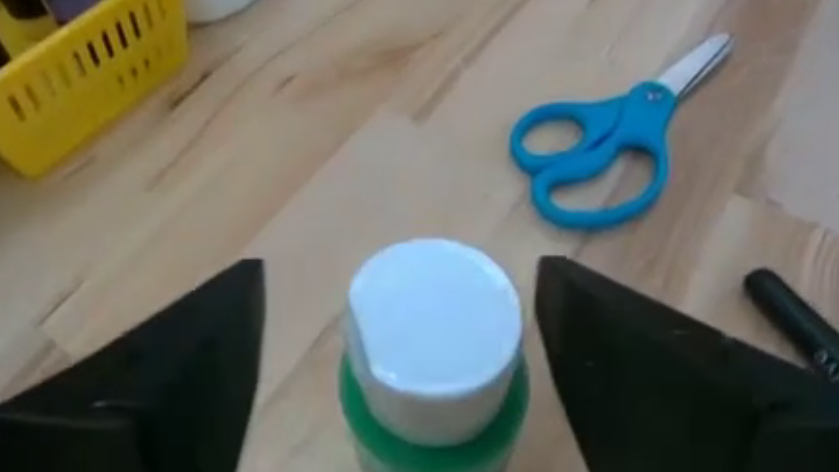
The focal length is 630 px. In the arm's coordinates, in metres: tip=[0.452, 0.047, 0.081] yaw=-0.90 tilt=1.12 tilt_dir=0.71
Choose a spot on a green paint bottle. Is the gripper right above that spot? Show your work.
Green paint bottle: at (432, 358)
Where the gripper would land: (411, 289)
Error right in the image ≈ 0.002 m
Error up in the image ≈ -0.020 m
Image right, in the arm's axes = (cos(yaw), sin(yaw)) = (cos(-0.90), sin(-0.90)) = (0.622, -0.783)
Image up, in the arm's axes = (-sin(yaw), cos(yaw)) = (0.783, 0.622)
Move = error right * image right + error up * image up = 0.002 * (0.622, -0.783) + (-0.020) * (0.783, 0.622) = (-0.014, -0.014) m
Goal = tip + move = (0.452, 0.047) + (-0.014, -0.014) = (0.438, 0.033) m
Distance to move = sqrt((-0.014)^2 + (-0.014)^2) = 0.01980 m
Lined up (within 0.02 m)? 0.01980 < 0.02, so yes
